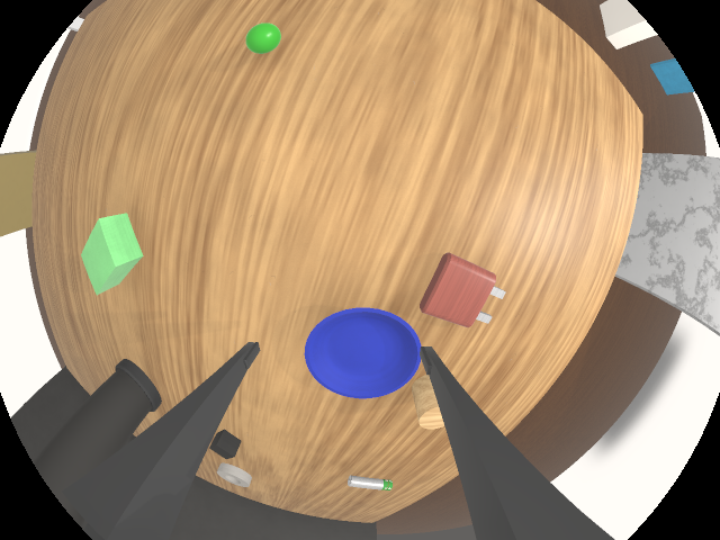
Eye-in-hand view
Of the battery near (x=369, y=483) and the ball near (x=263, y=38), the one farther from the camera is the battery.
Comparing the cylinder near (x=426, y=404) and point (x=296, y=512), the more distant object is point (x=296, y=512).
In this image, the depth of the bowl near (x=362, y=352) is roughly 175 millimetres.
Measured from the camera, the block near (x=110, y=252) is 120 millimetres away.
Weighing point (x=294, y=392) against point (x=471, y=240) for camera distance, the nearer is point (x=471, y=240).
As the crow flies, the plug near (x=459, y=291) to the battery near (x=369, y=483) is 309 millimetres.
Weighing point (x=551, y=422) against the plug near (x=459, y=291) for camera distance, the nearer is the plug near (x=459, y=291).
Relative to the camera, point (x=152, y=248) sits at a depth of 156 millimetres.
